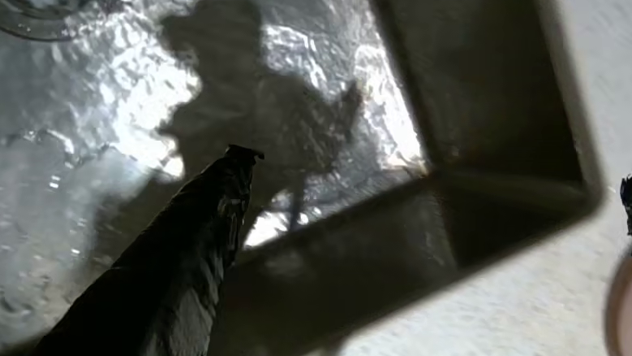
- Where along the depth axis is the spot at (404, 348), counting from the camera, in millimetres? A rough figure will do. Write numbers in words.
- Two hundred fifty-four millimetres
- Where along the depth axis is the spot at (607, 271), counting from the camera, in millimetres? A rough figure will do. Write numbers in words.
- Two hundred seventy-five millimetres
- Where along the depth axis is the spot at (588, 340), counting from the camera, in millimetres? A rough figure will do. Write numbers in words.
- Two hundred seventy-five millimetres
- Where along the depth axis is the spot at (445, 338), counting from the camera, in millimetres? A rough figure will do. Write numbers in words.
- Two hundred fifty-eight millimetres
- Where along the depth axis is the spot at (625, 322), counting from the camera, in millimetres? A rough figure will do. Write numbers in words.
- Two hundred seventy-four millimetres
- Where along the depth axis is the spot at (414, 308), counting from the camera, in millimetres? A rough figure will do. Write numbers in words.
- Two hundred fifty-six millimetres
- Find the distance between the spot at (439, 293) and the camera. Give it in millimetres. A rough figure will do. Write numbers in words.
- Two hundred fifty-seven millimetres
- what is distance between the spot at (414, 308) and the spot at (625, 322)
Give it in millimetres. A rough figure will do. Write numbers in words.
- One hundred twenty-eight millimetres
